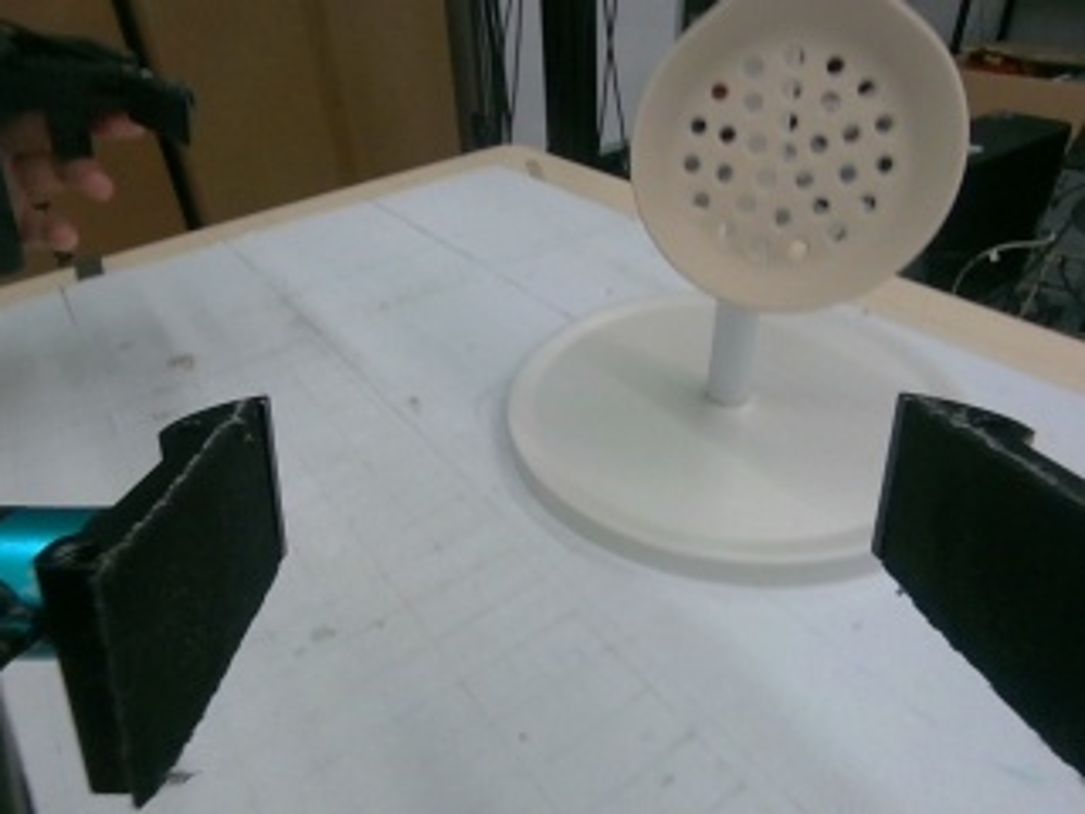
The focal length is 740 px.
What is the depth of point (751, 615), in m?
0.26
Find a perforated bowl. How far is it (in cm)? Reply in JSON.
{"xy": [798, 144], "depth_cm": 24.0}
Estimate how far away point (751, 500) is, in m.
0.28
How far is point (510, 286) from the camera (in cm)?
48.0
